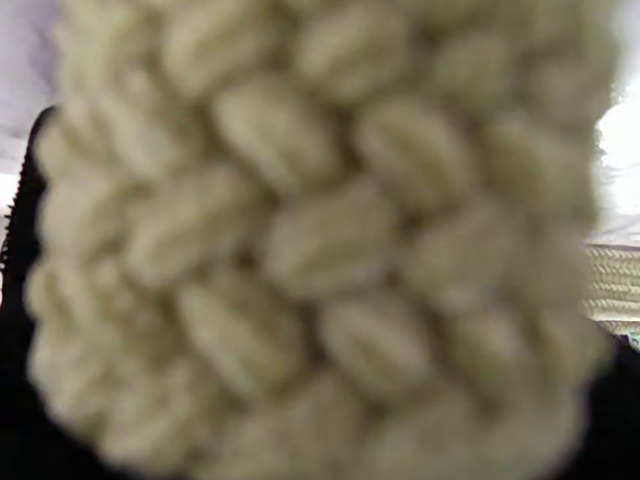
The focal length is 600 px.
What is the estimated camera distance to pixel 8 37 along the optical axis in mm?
74

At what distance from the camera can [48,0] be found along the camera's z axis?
68 millimetres

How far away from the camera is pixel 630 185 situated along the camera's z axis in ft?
0.648

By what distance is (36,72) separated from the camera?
0.084 m

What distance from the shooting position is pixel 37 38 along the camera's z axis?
0.076 meters

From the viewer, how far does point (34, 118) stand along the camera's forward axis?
0.324 ft

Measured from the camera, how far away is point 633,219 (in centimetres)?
25.3

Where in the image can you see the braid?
(317, 174)
